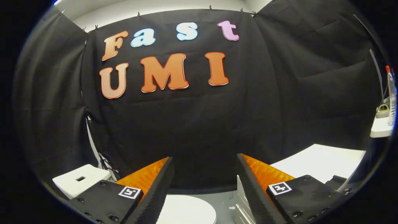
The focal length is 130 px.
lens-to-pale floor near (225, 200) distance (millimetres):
1018
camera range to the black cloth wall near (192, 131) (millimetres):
1079
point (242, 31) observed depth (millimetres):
1054
